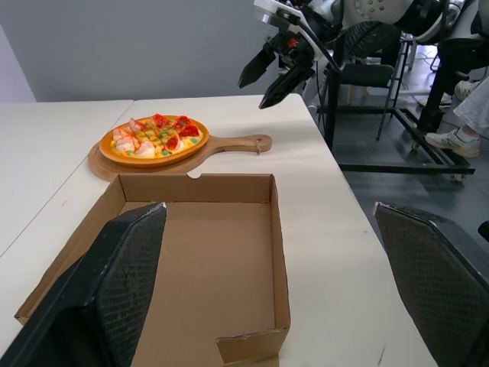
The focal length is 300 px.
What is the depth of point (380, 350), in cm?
23.4
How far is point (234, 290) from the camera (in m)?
0.28
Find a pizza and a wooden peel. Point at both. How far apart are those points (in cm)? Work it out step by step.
Pizza: pixel (158, 135), depth ≈ 48.3 cm
Wooden peel: pixel (105, 168), depth ≈ 45.4 cm
Difference across the image ≈ 9.0 cm
Depth difference = 48.3 - 45.4 = 2.9 cm
Straight-line distance = √(difference across the image² + depth difference²) = √(9.0² + 2.9²) = 9.5 cm
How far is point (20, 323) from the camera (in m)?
0.25
